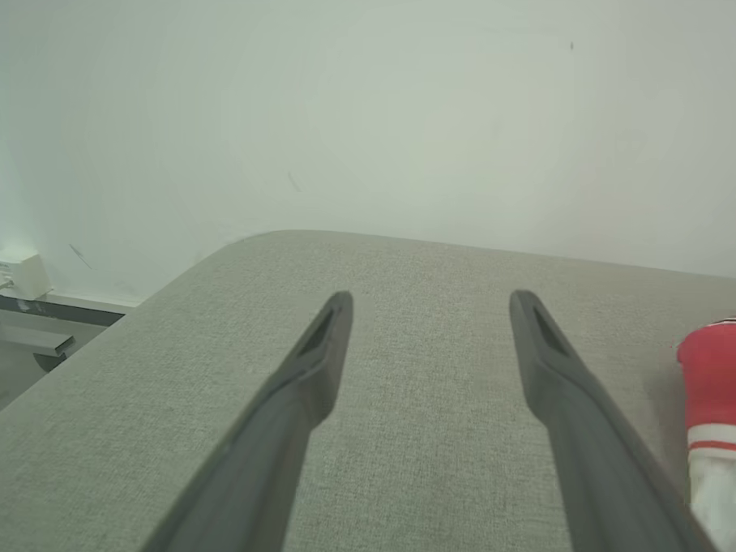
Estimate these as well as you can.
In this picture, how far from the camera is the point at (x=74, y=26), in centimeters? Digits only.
66.5

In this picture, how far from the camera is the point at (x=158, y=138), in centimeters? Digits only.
70.8

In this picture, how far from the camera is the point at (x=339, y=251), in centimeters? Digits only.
47.0

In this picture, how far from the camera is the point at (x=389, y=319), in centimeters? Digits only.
32.9

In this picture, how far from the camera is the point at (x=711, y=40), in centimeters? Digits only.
45.7

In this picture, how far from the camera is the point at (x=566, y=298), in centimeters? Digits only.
35.1

